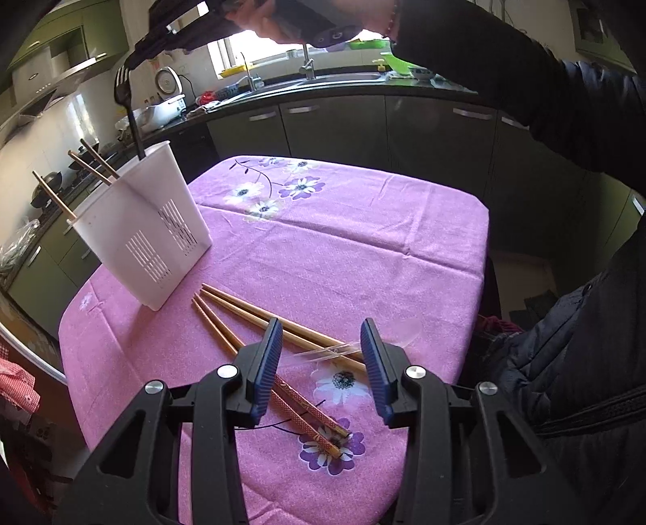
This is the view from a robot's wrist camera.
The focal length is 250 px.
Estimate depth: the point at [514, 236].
89.2cm.
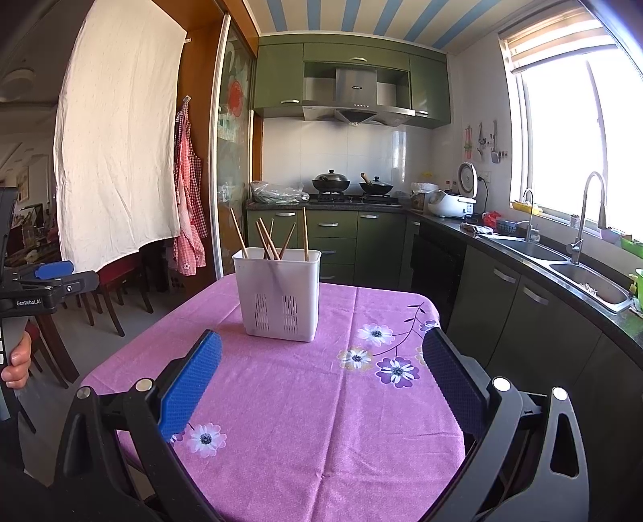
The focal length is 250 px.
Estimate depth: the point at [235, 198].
166.3cm.
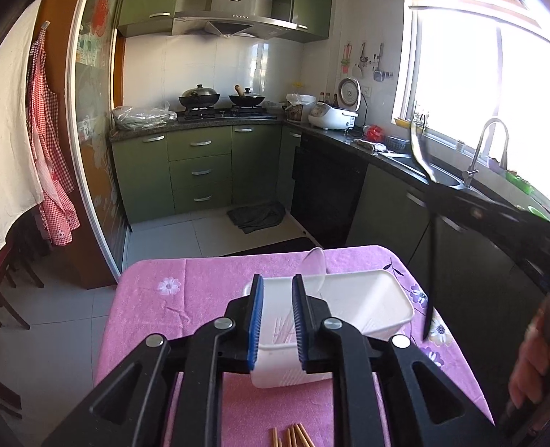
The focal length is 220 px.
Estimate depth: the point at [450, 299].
65.6cm.
